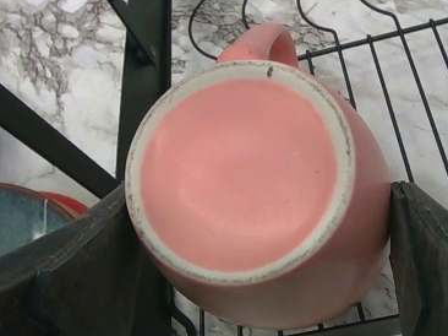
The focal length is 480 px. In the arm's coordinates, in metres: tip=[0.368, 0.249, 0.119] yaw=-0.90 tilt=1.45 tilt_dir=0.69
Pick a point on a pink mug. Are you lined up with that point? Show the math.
Pink mug: pixel (258, 178)
Going straight down, the gripper lands at: (277, 196)
Gap right in the image ≈ 0.004 m
Gap up in the image ≈ -0.012 m (as if seen from straight overhead; perspective puts the point's pixel above the landing spot)
Image right, in the arm's axes = (cos(yaw), sin(yaw)) = (cos(-0.90), sin(-0.90)) = (0.622, -0.783)
Image up, in the arm's axes = (-sin(yaw), cos(yaw)) = (0.783, 0.622)
Move = gap right × image right + gap up × image up = 0.004 × (0.622, -0.783) + (-0.012) × (0.783, 0.622) = (-0.007, -0.011) m
New position = tip + move = (0.368, 0.249) + (-0.007, -0.011) = (0.361, 0.238) m
Length of the move = √((-0.007)² + (-0.011)²) = 0.013 m
Lined up (within 0.02 m)? 0.013 < 0.02, so yes
